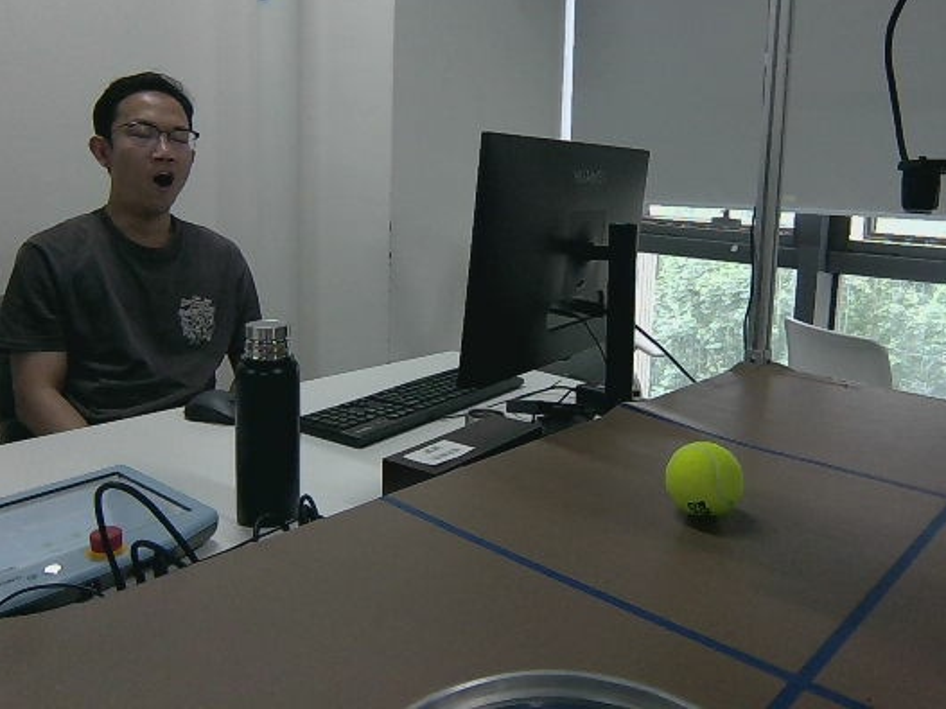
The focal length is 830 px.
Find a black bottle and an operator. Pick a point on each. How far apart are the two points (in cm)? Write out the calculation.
Black bottle: pixel (264, 420), depth: about 91.8 cm
Operator: pixel (121, 298), depth: about 156.8 cm
Gap in the image plane: about 48.1 cm
Depth gap = 156.8 - 91.8 = 65.0 cm
Total distance = sqrt(gap in the image plane^2 + depth gap^2) = sqrt(48.1^2 + 65.0^2) = 80.9 cm
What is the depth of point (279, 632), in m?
0.550
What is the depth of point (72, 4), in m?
2.271
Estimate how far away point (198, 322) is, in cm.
167.6
